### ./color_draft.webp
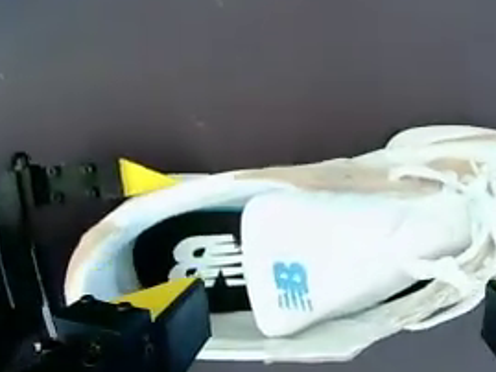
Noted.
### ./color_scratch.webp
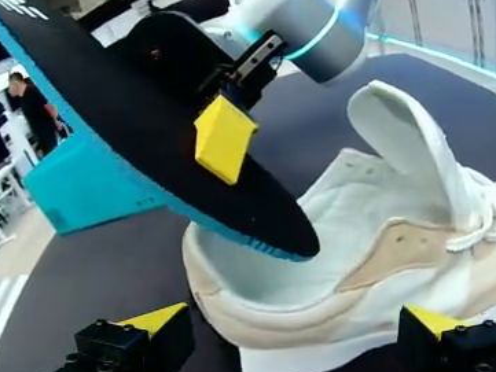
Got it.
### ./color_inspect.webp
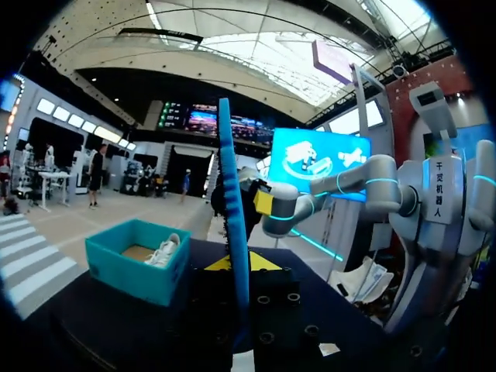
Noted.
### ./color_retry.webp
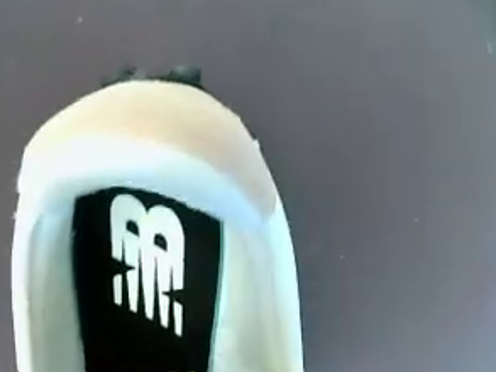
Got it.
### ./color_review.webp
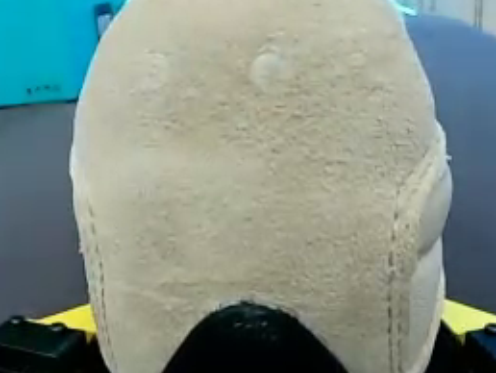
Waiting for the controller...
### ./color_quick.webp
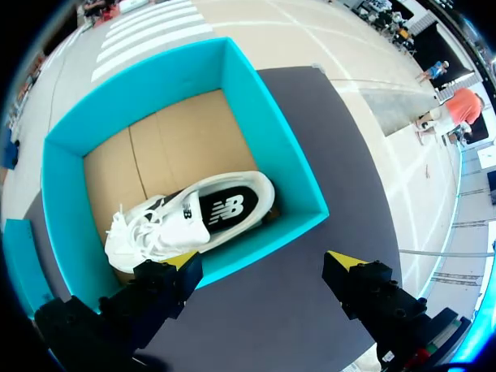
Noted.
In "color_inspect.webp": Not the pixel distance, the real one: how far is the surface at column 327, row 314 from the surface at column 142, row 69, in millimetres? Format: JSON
{"answer_mm": 7045}
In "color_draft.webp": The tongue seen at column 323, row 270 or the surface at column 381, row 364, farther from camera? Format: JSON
{"answer": "surface at column 381, row 364"}
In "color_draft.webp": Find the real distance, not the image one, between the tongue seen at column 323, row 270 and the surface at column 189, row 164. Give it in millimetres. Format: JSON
{"answer_mm": 127}
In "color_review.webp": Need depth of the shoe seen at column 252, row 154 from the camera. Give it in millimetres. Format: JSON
{"answer_mm": 58}
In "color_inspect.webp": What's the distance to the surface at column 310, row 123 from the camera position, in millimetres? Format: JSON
{"answer_mm": 5982}
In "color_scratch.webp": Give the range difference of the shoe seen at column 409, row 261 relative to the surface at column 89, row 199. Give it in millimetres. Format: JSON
{"answer_mm": -325}
